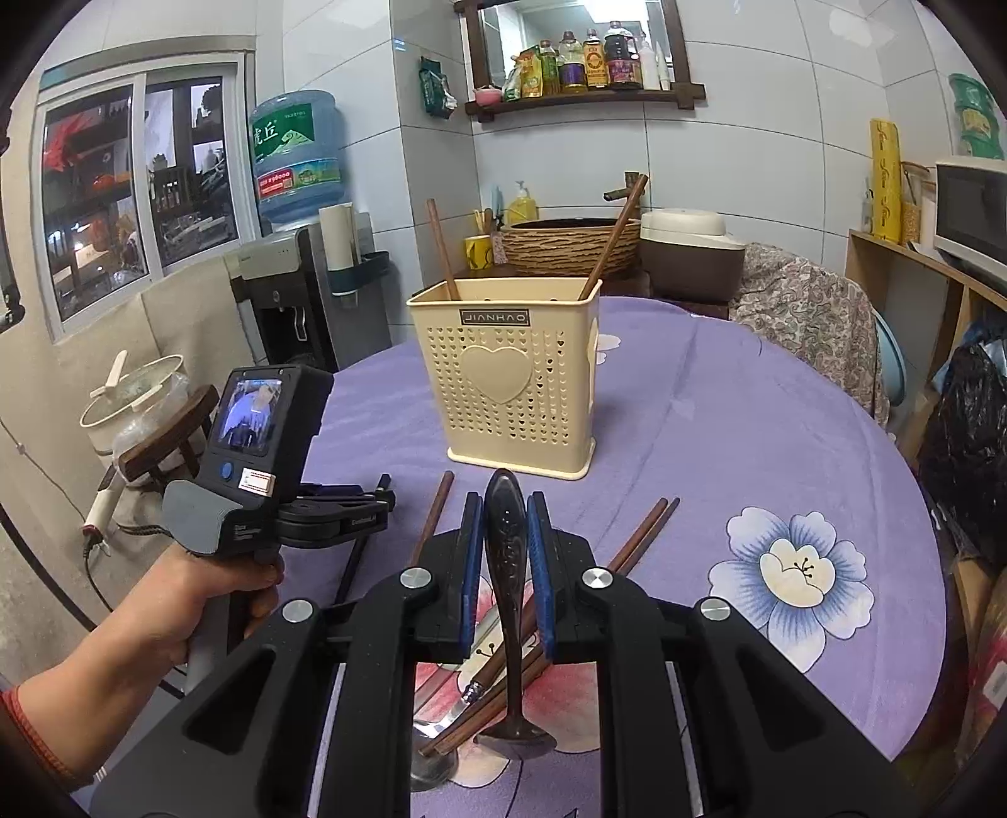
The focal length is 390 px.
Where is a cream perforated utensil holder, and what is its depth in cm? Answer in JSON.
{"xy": [508, 353], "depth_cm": 27.7}
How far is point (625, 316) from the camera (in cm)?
62.3
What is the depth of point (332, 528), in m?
0.190
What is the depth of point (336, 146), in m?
0.847
